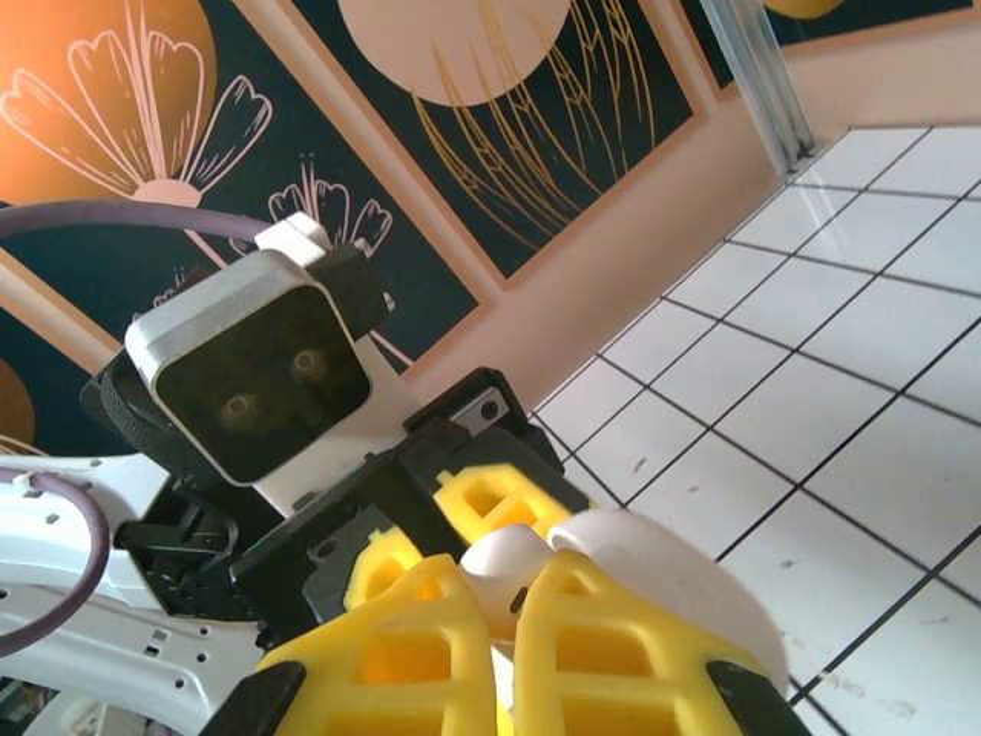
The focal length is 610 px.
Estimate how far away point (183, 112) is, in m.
0.558
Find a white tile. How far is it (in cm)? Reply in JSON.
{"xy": [819, 574], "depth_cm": 38.0}
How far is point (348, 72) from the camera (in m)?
0.597
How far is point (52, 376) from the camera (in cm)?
60.5
